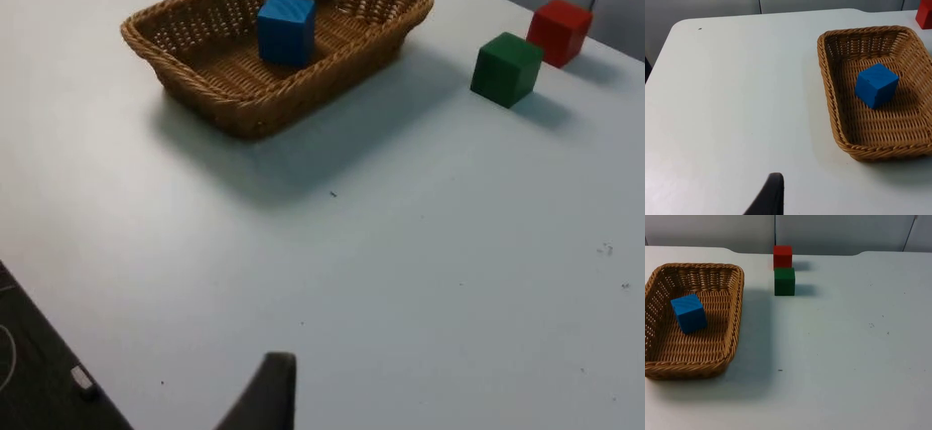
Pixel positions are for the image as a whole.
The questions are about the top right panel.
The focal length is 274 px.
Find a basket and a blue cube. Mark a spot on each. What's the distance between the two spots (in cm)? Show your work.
Basket: pixel (835, 121), depth ~ 42.8 cm
Blue cube: pixel (876, 85), depth ~ 47.1 cm
Offset in the image plane ~ 9.7 cm
Depth offset = 47.1 - 42.8 = 4.3 cm
Total distance = sqrt(offset in the image plane**2 + depth offset**2) = sqrt(9.7**2 + 4.3**2) = 10.6 cm
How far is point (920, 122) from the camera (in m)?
0.482
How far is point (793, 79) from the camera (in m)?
0.587
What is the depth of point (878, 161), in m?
0.449
